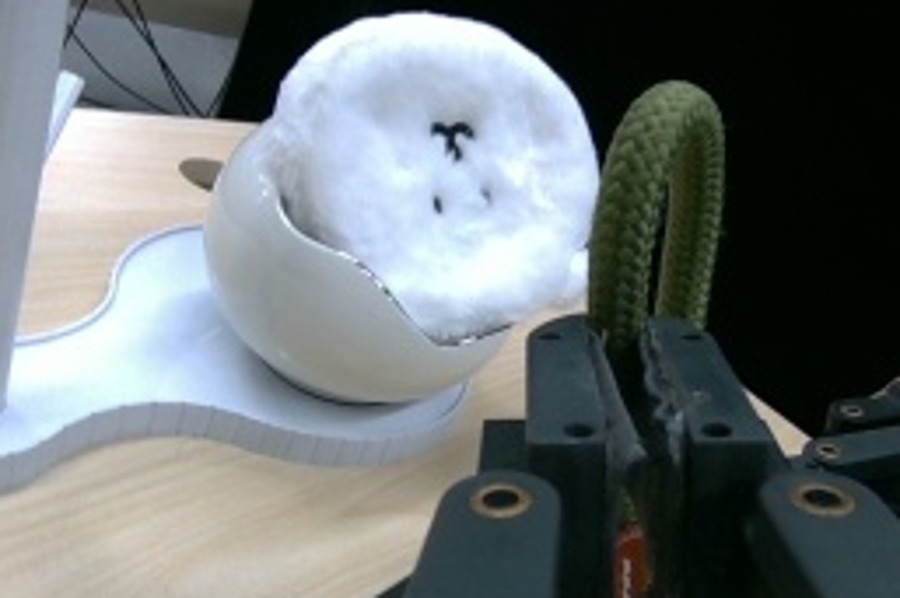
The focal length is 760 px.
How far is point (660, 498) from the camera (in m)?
0.09
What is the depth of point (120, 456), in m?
0.26
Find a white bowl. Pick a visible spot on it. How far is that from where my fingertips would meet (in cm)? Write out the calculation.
Where the fingertips would meet: pixel (617, 376), depth ≈ 11.4 cm
White bowl: pixel (309, 305), depth ≈ 26.4 cm
Ahead = object depth - fingertip depth = 26.4 - 11.4 = 15.0 cm
Right of the fingertips ≈ -9.4 cm
Down from the fingertips ≈ -1.4 cm
Straight-line distance = √(ahead² + right² + down²) = √(15.0² + (-9.4)² + (-1.4)²) = 17.8 cm
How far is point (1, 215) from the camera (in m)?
0.20
